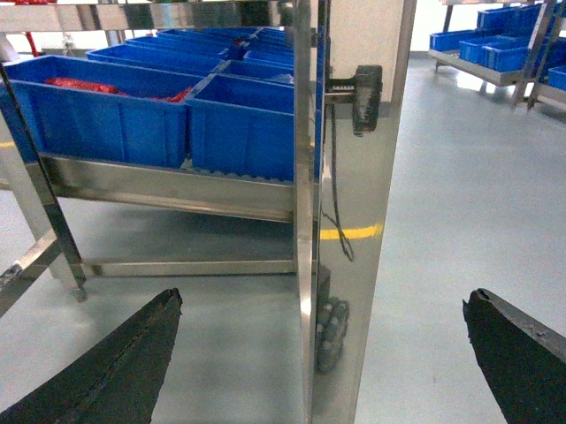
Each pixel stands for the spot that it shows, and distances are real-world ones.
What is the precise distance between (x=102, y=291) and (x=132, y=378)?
3.217 ft

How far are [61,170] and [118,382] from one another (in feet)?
3.035

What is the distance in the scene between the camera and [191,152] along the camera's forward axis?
88.3 centimetres

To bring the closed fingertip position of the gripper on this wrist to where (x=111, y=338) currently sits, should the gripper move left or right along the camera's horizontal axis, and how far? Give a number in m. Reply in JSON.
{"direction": "left", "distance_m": 0.049}

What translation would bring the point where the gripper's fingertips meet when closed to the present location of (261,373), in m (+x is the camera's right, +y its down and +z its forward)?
(-0.066, 0.295, 0.629)

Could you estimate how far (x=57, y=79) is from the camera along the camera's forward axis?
1.026m

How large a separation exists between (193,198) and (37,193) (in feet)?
1.057

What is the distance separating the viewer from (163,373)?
9.3cm

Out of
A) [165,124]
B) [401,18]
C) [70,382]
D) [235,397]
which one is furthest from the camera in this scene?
[165,124]

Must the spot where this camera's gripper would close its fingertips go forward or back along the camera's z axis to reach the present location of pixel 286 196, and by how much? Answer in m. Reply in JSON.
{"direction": "forward", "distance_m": 0.784}

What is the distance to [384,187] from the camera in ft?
0.622

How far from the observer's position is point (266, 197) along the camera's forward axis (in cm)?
88.6

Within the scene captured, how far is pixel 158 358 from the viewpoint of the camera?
0.294 ft

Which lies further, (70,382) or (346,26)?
(346,26)

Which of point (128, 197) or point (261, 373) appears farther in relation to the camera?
point (128, 197)

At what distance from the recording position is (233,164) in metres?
0.894

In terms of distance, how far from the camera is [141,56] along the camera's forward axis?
140.7 centimetres

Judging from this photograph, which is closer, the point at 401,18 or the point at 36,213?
the point at 401,18

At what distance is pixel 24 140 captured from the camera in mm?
704

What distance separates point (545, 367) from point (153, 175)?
871 millimetres

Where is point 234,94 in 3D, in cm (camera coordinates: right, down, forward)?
(-17.0, -39.6, 110.7)

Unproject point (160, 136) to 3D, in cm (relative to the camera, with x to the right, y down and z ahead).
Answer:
(-30.6, -20.0, 84.1)

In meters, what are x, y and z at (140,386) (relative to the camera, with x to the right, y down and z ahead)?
(-0.034, 0.039, 0.081)

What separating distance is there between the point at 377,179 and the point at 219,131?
716mm

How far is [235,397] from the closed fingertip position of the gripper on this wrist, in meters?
0.678

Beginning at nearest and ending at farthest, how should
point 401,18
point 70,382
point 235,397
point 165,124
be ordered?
point 70,382
point 401,18
point 235,397
point 165,124

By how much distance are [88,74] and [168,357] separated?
3.974ft
